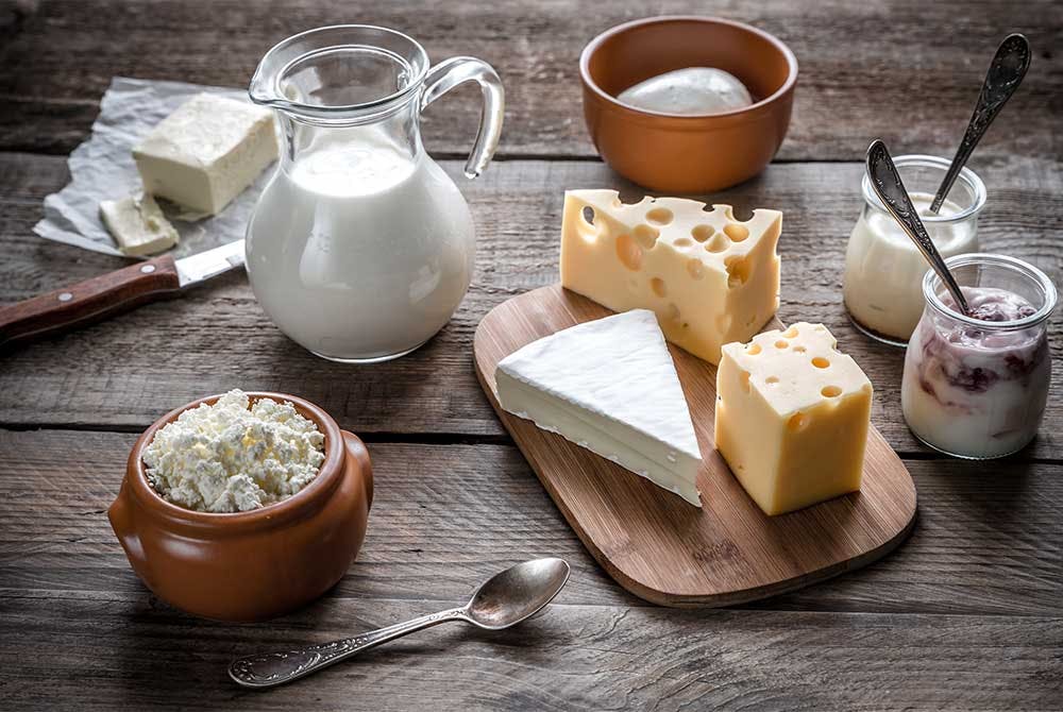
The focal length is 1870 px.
The distance between the lens and the brie wedge at column 610, row 396 is 33.4 inches.
The range from the camera to the white parchment paper at column 122, row 176 is 41.8 inches.
In this image, the depth of the spot at pixel column 912, row 168 is roughly 37.6 inches.
The vector from the white parchment paper at column 122, row 176 to the brie wedge at column 610, row 396 has a length of 14.3 inches.
